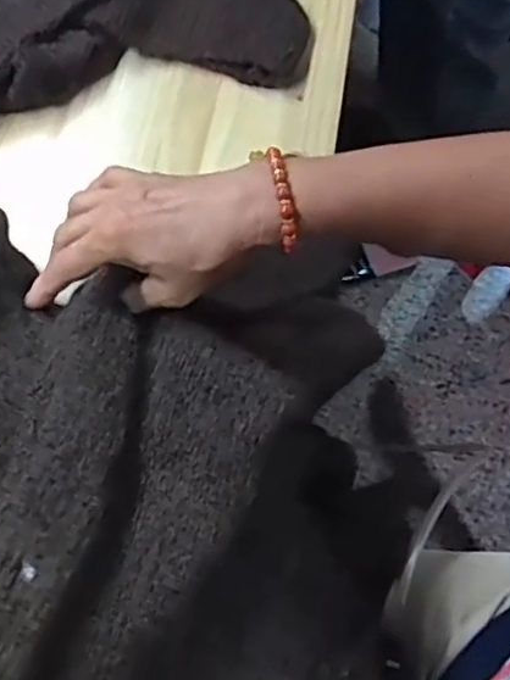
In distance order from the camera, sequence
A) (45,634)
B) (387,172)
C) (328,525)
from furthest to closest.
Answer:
1. (328,525)
2. (387,172)
3. (45,634)

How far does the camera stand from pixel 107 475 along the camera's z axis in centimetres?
32.8

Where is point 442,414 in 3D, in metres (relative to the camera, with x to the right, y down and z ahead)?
(0.320, 0.132, 1.243)

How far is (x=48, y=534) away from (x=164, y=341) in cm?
12.3

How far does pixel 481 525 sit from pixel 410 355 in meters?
0.318

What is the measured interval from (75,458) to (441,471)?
0.965m

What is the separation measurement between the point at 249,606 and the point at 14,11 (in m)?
0.522

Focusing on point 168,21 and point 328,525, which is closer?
point 328,525

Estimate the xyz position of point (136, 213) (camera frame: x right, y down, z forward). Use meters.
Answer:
(-0.067, -0.069, 0.374)

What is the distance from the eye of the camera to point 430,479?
118.2 centimetres

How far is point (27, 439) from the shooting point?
33.6 centimetres

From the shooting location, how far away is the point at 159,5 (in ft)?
2.063

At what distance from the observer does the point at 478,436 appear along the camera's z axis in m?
1.227

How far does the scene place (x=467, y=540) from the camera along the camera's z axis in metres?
1.154

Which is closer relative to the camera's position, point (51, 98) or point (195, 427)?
point (195, 427)

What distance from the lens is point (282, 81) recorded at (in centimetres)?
60.6

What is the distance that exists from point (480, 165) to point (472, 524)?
91.2 cm

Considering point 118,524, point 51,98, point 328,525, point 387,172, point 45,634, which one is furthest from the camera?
point 51,98

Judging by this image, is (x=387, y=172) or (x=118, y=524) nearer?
(x=118, y=524)

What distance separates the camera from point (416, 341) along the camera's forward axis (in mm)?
1308

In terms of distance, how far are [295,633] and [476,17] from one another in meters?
0.773

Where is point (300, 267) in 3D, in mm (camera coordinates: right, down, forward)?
(30, -52, 502)

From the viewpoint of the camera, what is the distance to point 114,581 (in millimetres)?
328
